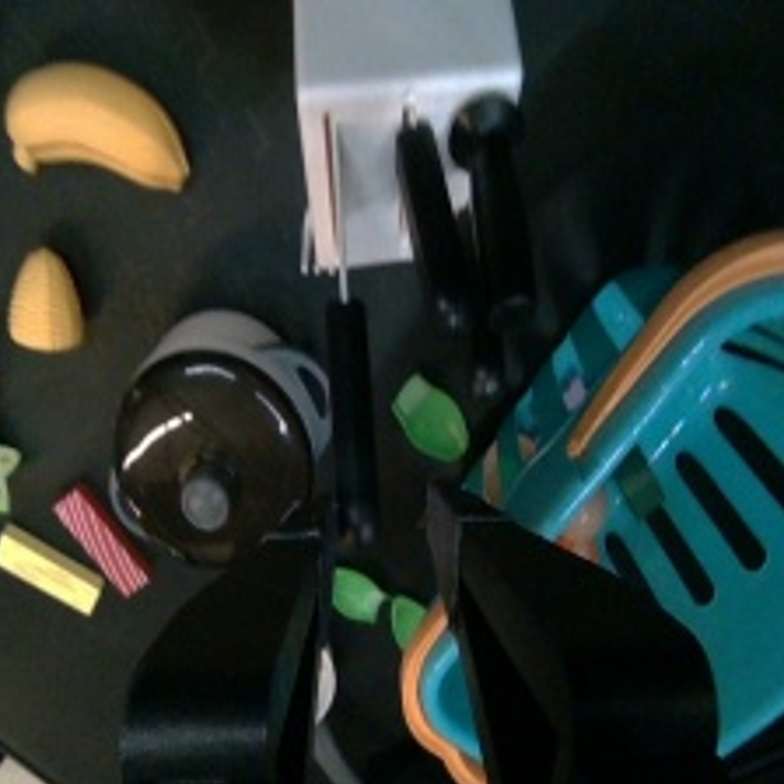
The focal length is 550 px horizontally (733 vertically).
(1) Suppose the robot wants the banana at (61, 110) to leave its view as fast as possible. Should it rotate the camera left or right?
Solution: right
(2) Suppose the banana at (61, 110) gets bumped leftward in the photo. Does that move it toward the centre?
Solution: no
